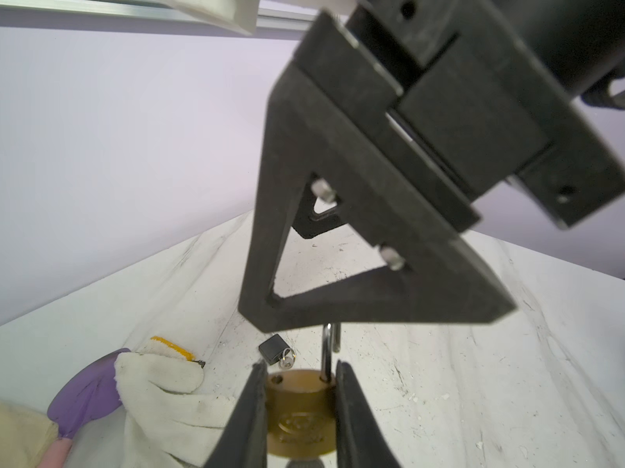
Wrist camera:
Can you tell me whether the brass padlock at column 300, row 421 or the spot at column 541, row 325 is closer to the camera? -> The brass padlock at column 300, row 421
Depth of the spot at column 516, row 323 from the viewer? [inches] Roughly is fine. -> 16 inches
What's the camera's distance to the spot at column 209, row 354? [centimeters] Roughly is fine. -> 35 centimeters
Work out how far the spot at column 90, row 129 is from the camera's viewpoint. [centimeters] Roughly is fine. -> 40 centimeters
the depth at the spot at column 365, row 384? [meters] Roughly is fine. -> 0.32 meters
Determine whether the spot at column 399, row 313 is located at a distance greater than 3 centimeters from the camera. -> Yes
